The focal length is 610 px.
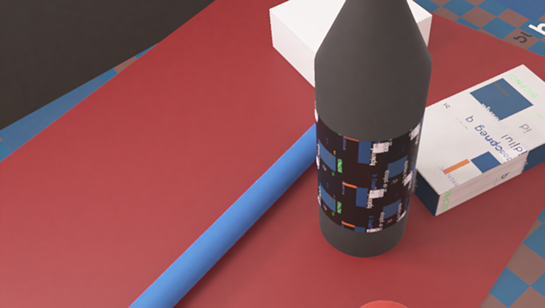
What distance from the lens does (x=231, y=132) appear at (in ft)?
2.03

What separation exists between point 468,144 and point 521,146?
45 mm

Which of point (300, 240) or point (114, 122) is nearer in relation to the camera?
point (300, 240)

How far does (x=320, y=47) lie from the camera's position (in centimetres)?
39.4

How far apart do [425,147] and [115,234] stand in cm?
28.8

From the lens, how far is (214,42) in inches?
27.99

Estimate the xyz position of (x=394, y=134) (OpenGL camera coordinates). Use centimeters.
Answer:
(8.0, 1.3, -39.8)

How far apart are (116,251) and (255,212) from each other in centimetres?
12.8

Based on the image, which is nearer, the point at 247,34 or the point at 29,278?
the point at 29,278

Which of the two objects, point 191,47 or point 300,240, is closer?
point 300,240

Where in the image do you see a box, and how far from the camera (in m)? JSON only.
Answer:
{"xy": [480, 139], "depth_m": 0.543}

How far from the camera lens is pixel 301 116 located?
2.050 ft

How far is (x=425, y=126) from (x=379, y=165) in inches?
6.15

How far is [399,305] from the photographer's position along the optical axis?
0.43 metres

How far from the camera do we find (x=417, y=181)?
537 millimetres

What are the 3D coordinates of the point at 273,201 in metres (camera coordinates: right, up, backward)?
(0.001, -0.043, -0.545)

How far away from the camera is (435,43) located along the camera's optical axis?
680 millimetres

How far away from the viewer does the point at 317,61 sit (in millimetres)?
393
